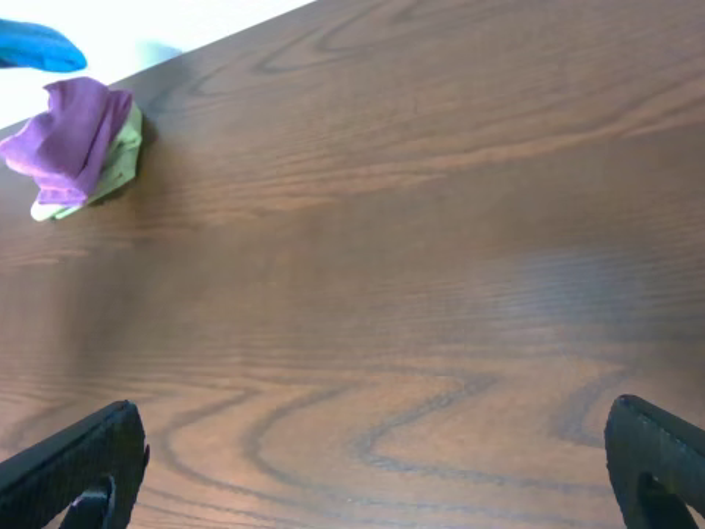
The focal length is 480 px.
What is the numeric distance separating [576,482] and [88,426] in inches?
10.89

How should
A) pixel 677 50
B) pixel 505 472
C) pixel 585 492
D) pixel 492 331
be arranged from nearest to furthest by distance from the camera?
pixel 585 492 → pixel 505 472 → pixel 492 331 → pixel 677 50

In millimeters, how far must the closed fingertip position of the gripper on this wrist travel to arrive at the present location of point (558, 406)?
242

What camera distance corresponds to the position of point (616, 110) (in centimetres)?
36.9

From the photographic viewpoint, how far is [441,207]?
398mm

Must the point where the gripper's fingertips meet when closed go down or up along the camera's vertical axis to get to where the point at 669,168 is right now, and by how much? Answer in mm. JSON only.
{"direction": "up", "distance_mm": 103}

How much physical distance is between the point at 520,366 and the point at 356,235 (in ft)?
0.59

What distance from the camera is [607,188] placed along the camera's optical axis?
343 mm

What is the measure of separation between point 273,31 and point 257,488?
1.874ft

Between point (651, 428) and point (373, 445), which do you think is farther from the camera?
point (373, 445)

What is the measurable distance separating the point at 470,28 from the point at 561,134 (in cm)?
17.9

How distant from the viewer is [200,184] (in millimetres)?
562

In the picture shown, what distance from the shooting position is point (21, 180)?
780 mm

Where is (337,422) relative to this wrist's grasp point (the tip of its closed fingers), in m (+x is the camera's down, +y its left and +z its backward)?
(0.082, 0.014, -0.258)

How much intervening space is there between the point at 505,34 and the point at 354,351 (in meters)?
0.34

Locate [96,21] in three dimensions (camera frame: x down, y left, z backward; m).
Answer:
(-0.370, 0.390, -0.728)

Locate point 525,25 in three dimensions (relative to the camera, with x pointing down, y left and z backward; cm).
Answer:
(-23.1, -16.7, -45.3)

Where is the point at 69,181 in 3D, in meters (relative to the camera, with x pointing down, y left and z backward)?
(-0.101, 0.342, -0.583)

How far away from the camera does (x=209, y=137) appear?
0.60 metres

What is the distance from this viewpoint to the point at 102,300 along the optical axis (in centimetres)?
54.1

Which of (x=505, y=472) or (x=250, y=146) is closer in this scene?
(x=505, y=472)

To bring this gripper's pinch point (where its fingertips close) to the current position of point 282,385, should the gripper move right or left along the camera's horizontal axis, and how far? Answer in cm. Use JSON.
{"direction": "left", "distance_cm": 5.9}

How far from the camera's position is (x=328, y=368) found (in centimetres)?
37.7

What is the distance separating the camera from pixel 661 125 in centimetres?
34.6

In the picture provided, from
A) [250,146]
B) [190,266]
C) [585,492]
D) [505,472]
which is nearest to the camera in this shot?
[585,492]

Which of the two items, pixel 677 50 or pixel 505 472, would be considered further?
pixel 677 50

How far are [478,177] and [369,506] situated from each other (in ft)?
0.87
